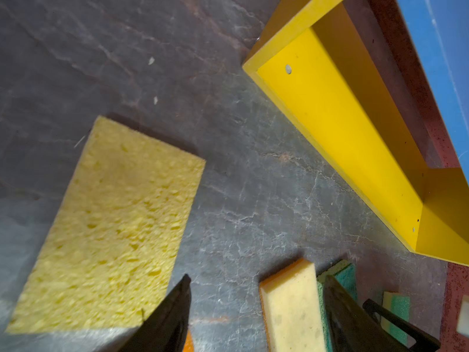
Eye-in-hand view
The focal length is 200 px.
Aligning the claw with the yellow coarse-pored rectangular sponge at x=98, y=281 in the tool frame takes 9.9 centimeters to the left and 2.4 centimeters down.
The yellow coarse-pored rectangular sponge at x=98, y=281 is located 10.5 centimeters from the end effector's fingertips.
